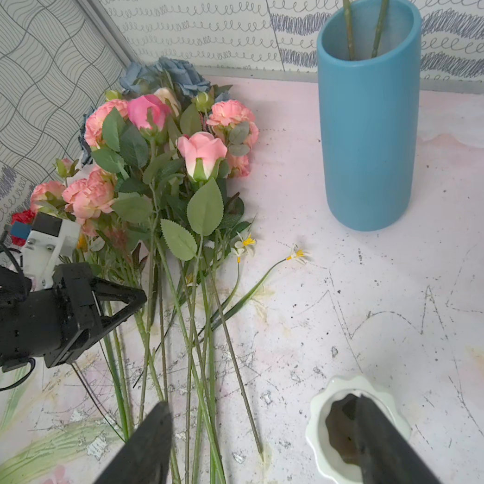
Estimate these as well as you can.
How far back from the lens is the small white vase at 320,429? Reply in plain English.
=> 16.7 centimetres.
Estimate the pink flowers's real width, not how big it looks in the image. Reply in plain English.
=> roughly 5.5 centimetres
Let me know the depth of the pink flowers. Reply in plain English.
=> Maybe 38.5 centimetres.
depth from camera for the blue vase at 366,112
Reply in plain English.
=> It's roughly 23.6 centimetres from the lens.
